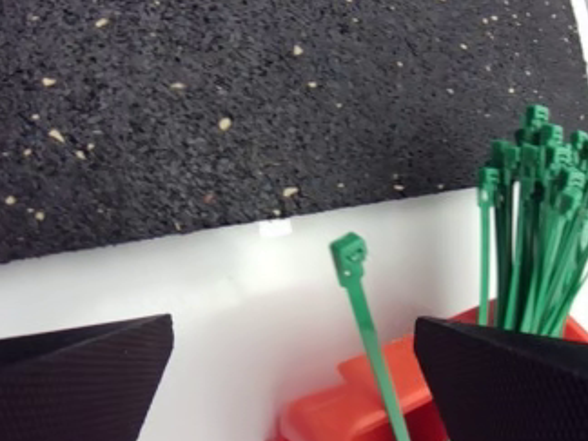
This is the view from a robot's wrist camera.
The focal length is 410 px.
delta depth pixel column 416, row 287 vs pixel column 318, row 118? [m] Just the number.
0.043
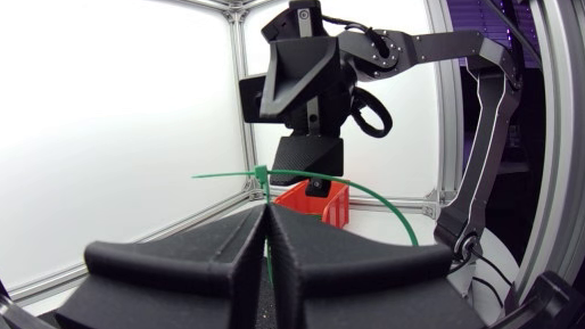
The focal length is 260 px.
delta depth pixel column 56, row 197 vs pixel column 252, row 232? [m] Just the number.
0.349
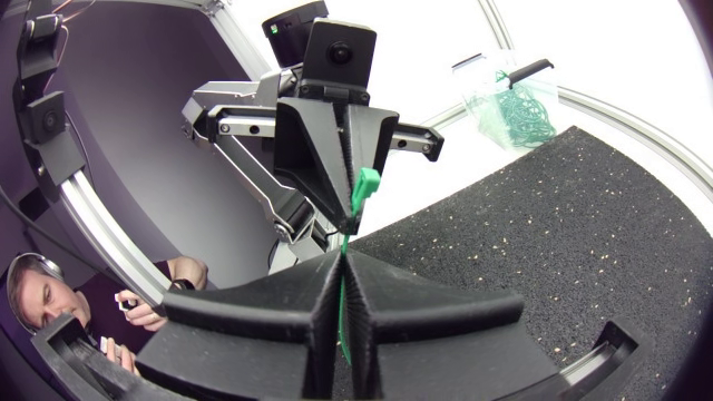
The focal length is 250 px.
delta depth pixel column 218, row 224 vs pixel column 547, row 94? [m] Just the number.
1.206
